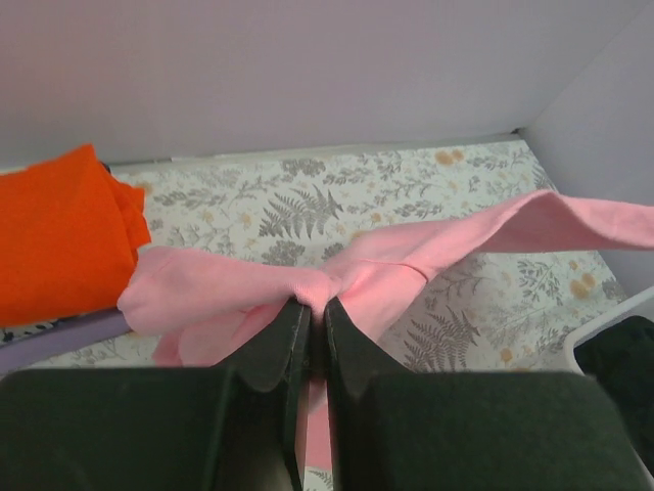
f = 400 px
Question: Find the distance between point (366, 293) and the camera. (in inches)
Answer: ~5.7 in

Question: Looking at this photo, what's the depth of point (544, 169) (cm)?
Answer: ~92.3 cm

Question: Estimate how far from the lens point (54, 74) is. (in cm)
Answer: ~47.1 cm

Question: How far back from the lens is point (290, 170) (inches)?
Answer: ~27.4 in

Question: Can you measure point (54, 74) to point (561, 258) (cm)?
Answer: ~86.7 cm

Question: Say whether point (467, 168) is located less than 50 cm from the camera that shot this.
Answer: Nope

